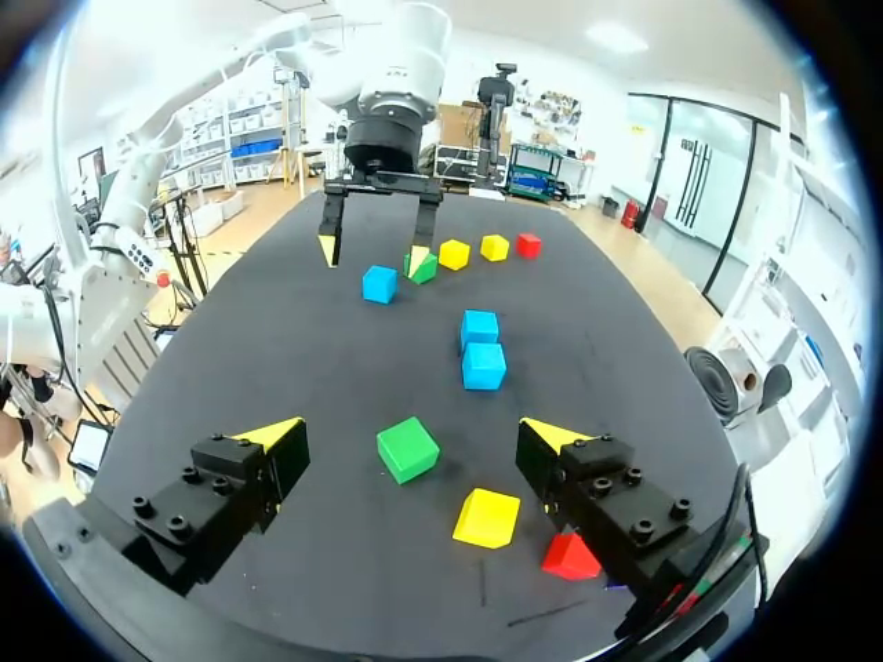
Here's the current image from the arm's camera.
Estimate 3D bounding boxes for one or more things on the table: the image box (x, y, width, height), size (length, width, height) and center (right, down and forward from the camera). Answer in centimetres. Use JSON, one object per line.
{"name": "yellow cube", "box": [453, 488, 67, 61], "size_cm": [3.2, 3.1, 3.3], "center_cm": [2.8, 11.9, 15.2]}
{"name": "green cube", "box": [377, 417, 63, 67], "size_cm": [3.2, 3.2, 3.1], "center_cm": [-2.2, 8.4, 18.3]}
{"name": "blue cube", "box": [462, 342, 44, 48], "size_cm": [3.3, 3.0, 2.9], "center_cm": [3.5, 3.3, 25.1]}

